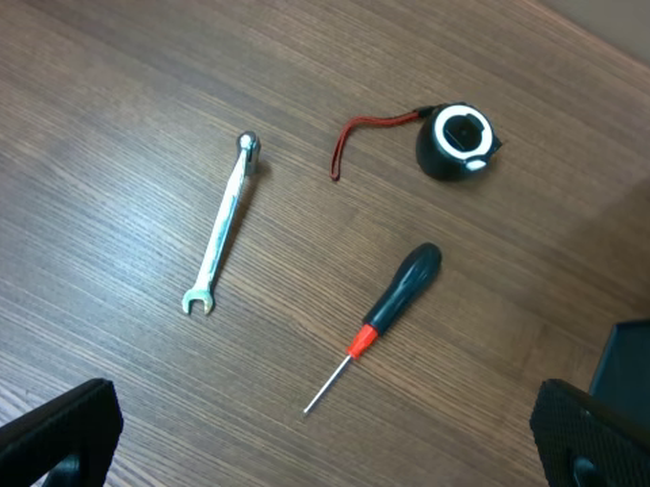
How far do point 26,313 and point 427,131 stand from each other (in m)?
0.301

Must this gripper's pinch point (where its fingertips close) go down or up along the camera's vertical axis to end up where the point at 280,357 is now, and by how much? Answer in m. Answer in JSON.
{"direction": "down", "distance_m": 0.043}

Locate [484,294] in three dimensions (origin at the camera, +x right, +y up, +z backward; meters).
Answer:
(0.119, -0.038, -0.326)

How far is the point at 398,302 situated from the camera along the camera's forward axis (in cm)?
30.2

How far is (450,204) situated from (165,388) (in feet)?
0.796

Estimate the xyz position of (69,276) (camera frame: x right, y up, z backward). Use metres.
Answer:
(-0.169, -0.022, -0.290)

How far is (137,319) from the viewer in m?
0.289

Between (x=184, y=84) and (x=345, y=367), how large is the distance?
0.244 metres

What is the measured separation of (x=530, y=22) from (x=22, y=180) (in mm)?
445

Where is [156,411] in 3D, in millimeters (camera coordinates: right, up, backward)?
(-106, -106, -275)

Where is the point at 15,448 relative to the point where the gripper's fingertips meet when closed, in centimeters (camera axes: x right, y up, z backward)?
(-4.6, 0.3, 3.0)

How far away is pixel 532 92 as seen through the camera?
15.10 inches

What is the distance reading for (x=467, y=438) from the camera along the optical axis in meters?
0.296

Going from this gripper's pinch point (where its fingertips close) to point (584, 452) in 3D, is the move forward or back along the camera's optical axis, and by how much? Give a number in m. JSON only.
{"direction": "back", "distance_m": 0.018}

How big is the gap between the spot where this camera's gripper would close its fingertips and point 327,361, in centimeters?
20.8

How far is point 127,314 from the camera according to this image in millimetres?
289

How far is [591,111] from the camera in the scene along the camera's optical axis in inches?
15.21

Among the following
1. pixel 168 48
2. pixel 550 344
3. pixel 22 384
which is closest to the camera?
pixel 22 384

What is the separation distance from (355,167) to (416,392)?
17.1 cm

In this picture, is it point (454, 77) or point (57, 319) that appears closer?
point (57, 319)

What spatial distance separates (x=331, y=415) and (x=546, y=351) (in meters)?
0.166

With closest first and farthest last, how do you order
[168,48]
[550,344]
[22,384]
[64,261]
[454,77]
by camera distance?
[22,384] < [64,261] < [550,344] < [168,48] < [454,77]

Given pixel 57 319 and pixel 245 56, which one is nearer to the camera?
pixel 57 319

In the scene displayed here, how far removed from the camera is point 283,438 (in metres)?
0.281

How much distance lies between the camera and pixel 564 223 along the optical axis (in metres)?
0.352

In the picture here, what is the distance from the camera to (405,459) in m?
0.288
